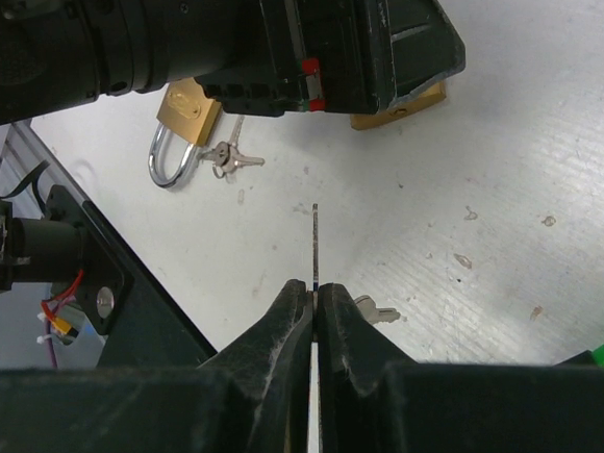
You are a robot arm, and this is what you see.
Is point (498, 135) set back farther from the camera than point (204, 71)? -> yes
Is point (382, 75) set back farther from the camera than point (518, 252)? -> no
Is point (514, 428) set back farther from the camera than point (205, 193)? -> no
